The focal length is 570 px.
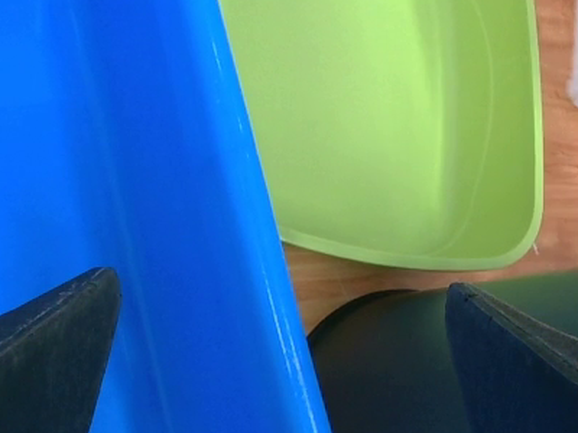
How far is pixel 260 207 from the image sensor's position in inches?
8.68

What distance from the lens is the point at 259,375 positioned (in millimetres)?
218

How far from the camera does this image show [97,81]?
0.318m

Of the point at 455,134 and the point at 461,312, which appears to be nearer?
the point at 461,312

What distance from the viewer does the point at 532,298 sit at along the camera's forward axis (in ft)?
0.758

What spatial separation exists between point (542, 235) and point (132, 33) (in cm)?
40.9

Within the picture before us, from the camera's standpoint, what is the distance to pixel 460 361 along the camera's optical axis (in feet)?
0.444

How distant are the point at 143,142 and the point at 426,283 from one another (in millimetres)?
265

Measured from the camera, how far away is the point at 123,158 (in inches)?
12.10

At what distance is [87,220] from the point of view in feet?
1.025

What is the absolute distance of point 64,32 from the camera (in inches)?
12.79

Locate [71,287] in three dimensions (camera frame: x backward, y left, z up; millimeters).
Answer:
(-127, 49, -16)

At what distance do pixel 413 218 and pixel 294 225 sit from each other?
10.9cm

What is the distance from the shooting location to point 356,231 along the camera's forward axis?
435 millimetres

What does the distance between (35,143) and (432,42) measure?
36.0 cm

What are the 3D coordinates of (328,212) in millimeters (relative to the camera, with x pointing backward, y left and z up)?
(-429, -30, 3)

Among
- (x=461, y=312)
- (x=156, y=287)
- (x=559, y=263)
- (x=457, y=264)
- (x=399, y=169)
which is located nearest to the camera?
(x=461, y=312)

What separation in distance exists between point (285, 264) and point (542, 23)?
50.3 cm

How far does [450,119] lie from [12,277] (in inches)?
14.58

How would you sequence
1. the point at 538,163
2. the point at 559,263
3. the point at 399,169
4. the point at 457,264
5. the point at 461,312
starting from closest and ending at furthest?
the point at 461,312 → the point at 457,264 → the point at 538,163 → the point at 399,169 → the point at 559,263

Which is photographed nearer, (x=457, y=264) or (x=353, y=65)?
(x=457, y=264)

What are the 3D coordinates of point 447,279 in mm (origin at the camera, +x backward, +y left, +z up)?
(-457, -128, -51)
